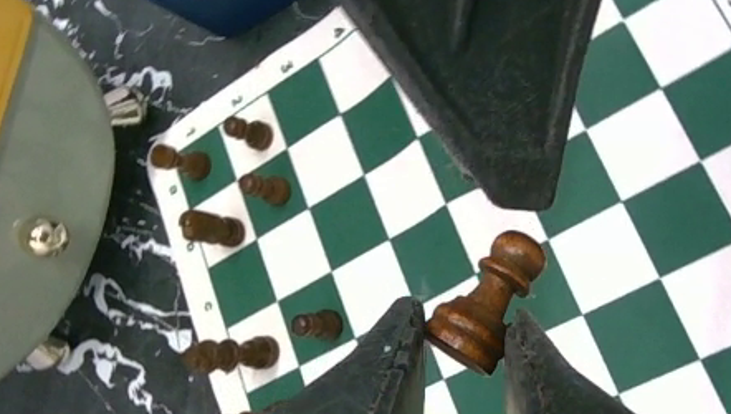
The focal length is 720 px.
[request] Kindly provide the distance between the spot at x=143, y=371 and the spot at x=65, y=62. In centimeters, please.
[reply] The spot at x=143, y=371 and the spot at x=65, y=62 sit about 18cm from each other.
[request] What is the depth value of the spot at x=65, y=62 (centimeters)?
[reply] By my estimate, the spot at x=65, y=62 is 39cm from the camera.
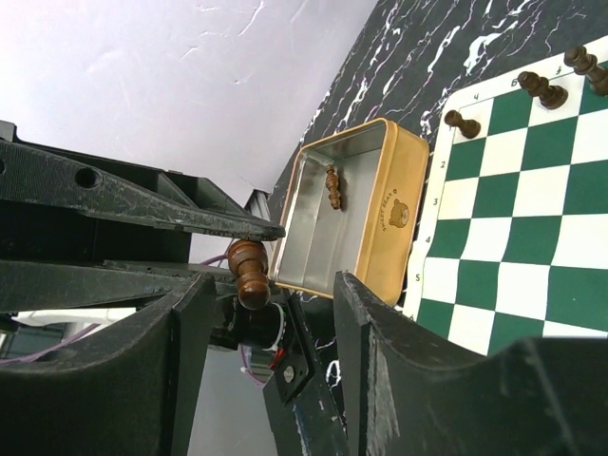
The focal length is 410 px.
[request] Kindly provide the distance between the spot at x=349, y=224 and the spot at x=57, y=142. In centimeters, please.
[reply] The spot at x=349, y=224 and the spot at x=57, y=142 sit about 49cm from each other.
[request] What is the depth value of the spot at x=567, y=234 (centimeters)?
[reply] By my estimate, the spot at x=567, y=234 is 28cm from the camera.
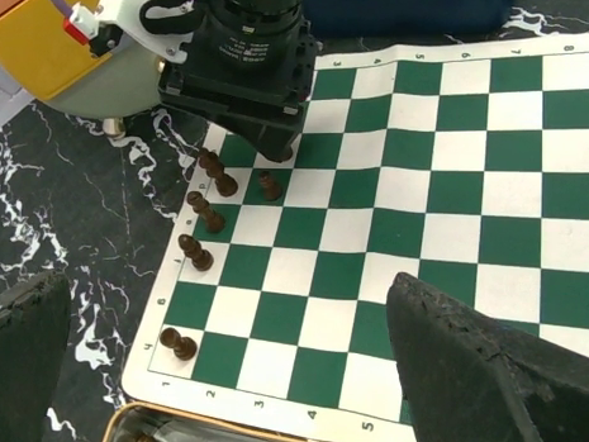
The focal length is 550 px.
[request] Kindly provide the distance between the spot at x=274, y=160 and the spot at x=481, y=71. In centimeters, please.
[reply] The spot at x=274, y=160 and the spot at x=481, y=71 sit about 18cm from each other.
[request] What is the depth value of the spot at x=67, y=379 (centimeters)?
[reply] By my estimate, the spot at x=67, y=379 is 42cm from the camera.
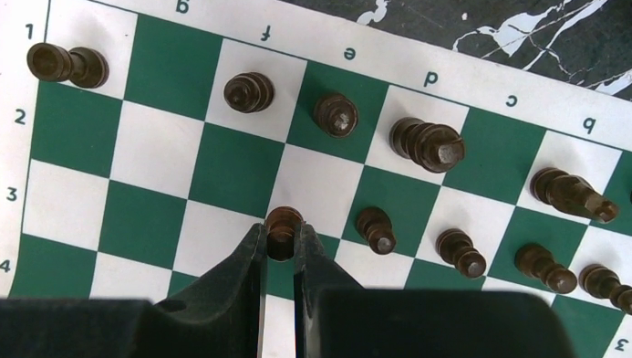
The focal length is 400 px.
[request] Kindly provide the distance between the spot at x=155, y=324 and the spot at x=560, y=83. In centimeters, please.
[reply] The spot at x=155, y=324 and the spot at x=560, y=83 sit about 19cm from each other.
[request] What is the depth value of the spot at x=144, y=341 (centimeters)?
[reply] By my estimate, the spot at x=144, y=341 is 3cm from the camera.
